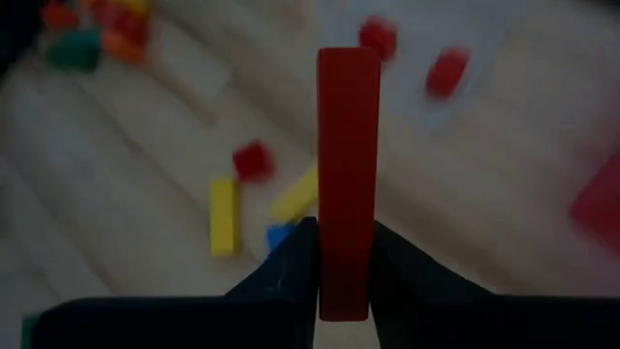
(1) Q: distance between pixel (x=598, y=291) and pixel (x=187, y=111)? Answer in millimeters. Reply in plain English.
Solution: 417 millimeters
(2) How far does the camera sit from pixel (x=598, y=291)? Answer in millimeters. Reply in plain English.
Solution: Approximately 241 millimeters.
(3) What distance separates pixel (x=220, y=157) from the camera? Answer in millimeters. Reply in plain English.
Solution: It's 339 millimeters away.
(4) What's the depth of pixel (x=514, y=97) in this frame? Answer in millimeters. Reply in plain English.
Solution: The depth is 281 millimeters.
(5) How far does pixel (x=597, y=229) lie from the point of view of this shot? Answer in millimeters. Reply in plain English.
Solution: Looks like 243 millimeters.
(6) Can you measure pixel (x=220, y=157) to pixel (x=514, y=97)? Answer in millimeters. Reply in plain English.
Solution: Around 292 millimeters, point to point.
(7) Estimate the distance that separates pixel (x=597, y=229) and pixel (x=167, y=36). Answer in millimeters. Reply in plain English.
Solution: Roughly 480 millimeters.
(8) What depth does the camera see pixel (x=97, y=123) at? Answer in millimeters. Reply in plain English.
Solution: Roughly 389 millimeters from the viewpoint.
